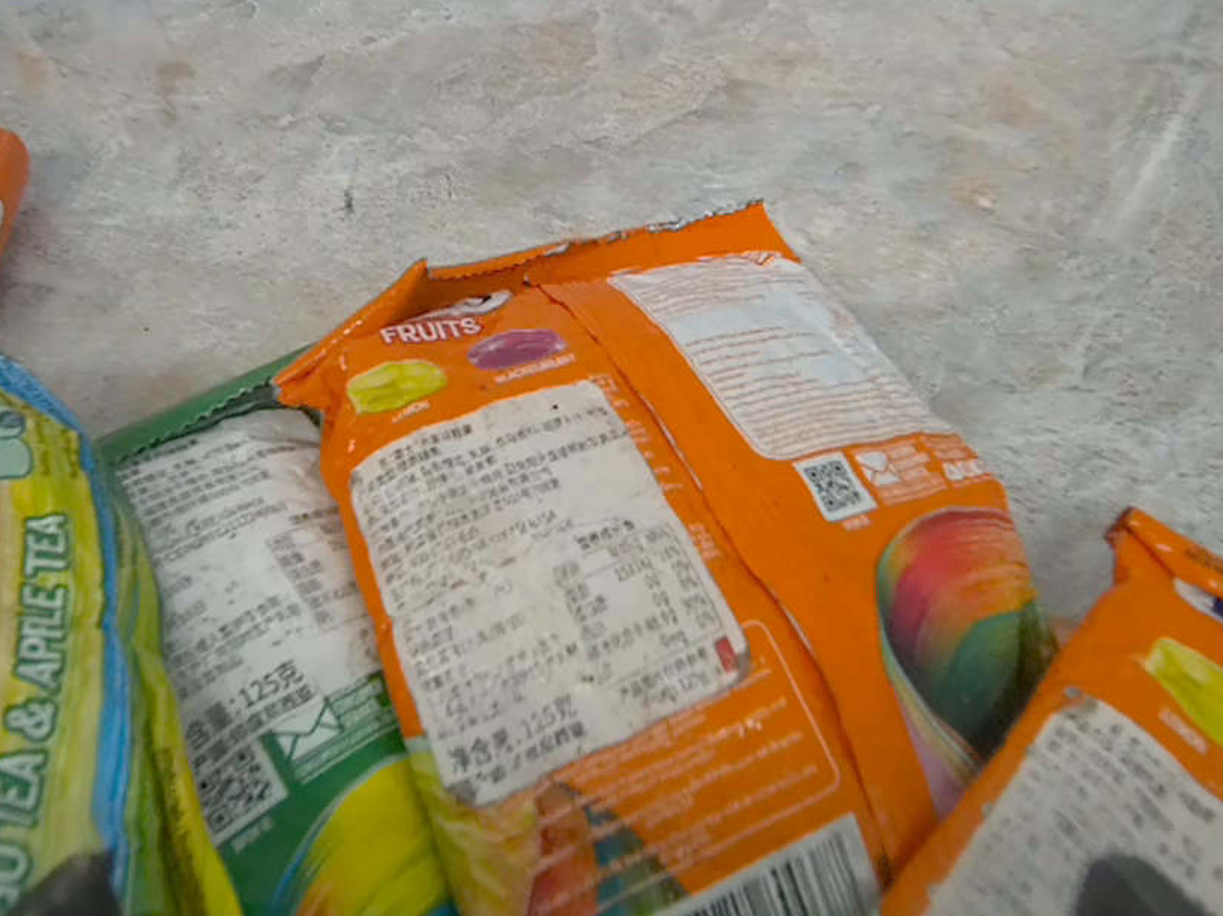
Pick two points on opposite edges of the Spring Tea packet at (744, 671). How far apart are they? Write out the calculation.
Real size ≈ 10.9 cm
Opposite edges: (411, 770), (1031, 586)
Size in the image = √((1031 - 411)² + (770 - 586)²) = 647 px
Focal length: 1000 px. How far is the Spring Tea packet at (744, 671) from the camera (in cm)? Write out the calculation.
Depth = focal length · real size / size in the image = 1000 · 10.9 / 647 = 16.8 cm
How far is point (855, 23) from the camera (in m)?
0.342
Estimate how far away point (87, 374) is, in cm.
23.3
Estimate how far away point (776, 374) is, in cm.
19.6
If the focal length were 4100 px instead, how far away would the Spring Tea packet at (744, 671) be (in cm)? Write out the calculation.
Depth = focal length · real size / size in the image = 4100 · 10.9 / 647 = 69.1 cm
